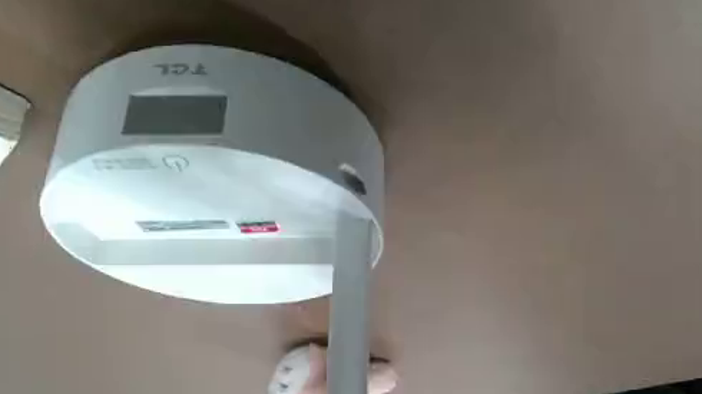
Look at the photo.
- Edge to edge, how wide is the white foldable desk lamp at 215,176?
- 0.105 m, roughly.
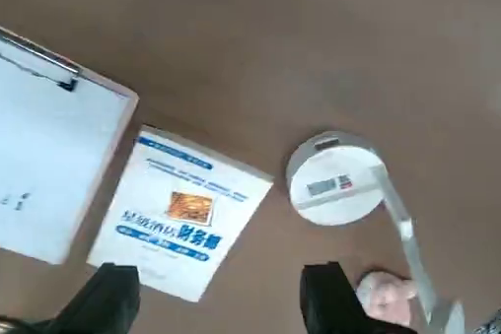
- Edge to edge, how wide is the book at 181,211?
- 0.169 m, roughly.
